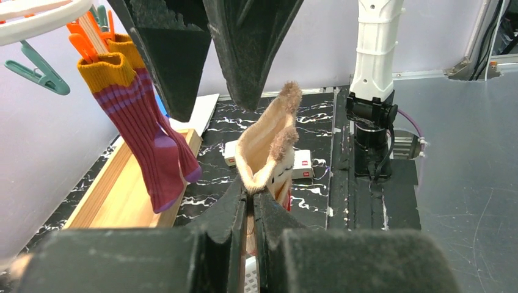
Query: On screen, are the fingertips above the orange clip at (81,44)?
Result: No.
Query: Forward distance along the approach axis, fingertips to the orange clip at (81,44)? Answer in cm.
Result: Roughly 21.9cm ahead of the tips.
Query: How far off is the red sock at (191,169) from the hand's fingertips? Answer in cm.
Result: The fingertips are 43.1cm from the red sock at (191,169).
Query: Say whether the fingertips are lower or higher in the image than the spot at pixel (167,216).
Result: The fingertips are higher in the image.
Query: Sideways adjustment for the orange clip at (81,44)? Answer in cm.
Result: I'd say 20.8cm left.
